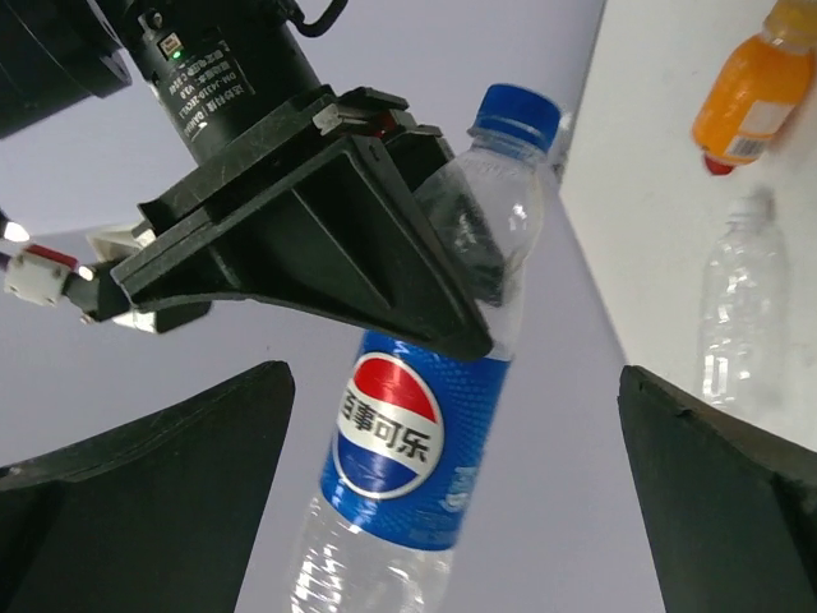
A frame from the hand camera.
The gap from the gripper tips to the blue Pepsi label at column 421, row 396 is around 2 in.
The gap from the gripper tips to the orange bottle is around 16 in.
